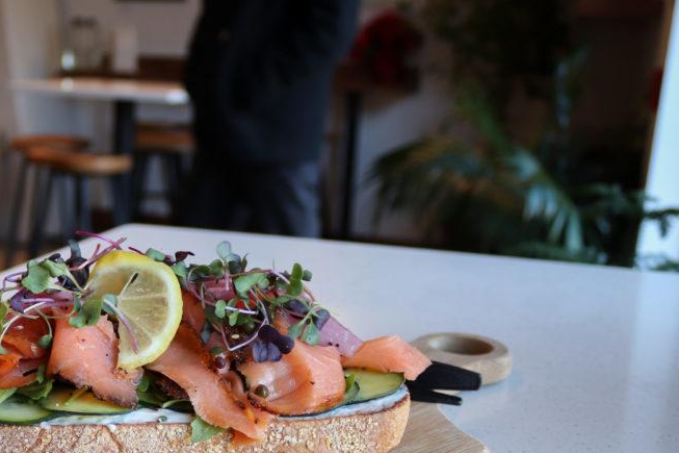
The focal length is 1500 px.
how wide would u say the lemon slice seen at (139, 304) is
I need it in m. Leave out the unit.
0.037
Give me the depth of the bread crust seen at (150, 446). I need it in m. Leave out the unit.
0.489
